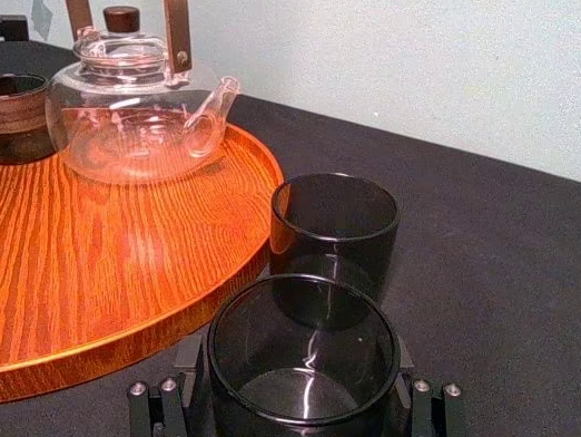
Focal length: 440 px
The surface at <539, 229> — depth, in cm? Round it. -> Approx. 32 cm.
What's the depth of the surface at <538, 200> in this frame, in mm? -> Approx. 352 mm.
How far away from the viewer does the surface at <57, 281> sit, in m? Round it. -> Approx. 0.25 m.
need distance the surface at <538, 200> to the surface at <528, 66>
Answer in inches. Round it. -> Approx. 5 in.
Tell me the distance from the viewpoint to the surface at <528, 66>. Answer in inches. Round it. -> Approx. 15 in.
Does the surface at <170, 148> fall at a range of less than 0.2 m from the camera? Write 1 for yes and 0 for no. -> 0
